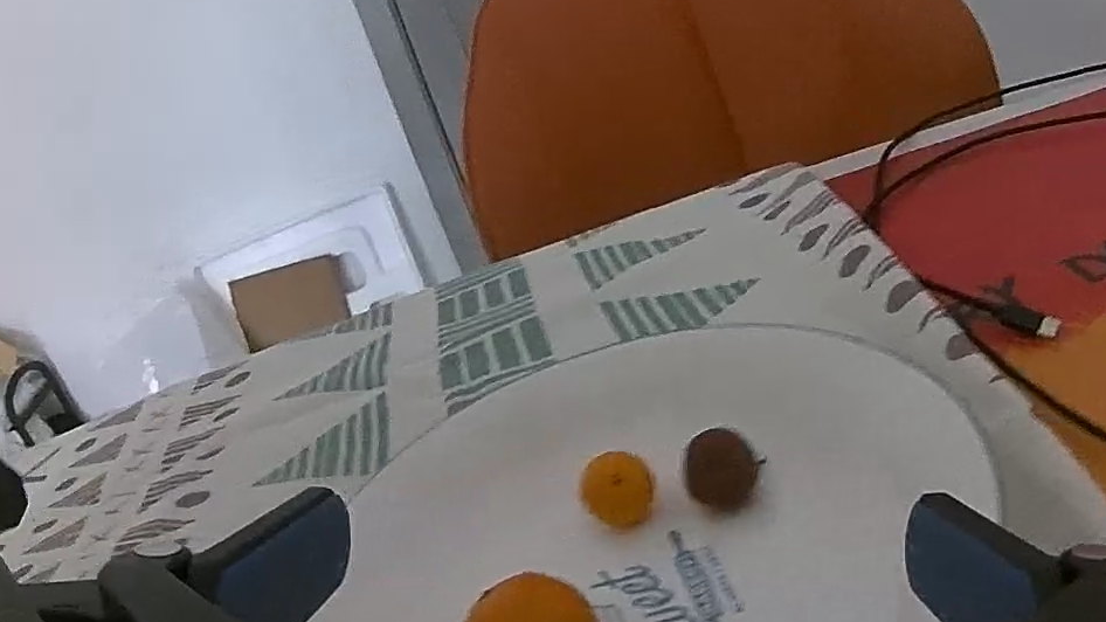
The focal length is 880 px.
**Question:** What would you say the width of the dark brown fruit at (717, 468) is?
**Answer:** 2.4 cm

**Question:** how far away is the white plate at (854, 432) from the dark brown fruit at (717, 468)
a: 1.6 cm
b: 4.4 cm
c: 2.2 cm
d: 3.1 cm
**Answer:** b

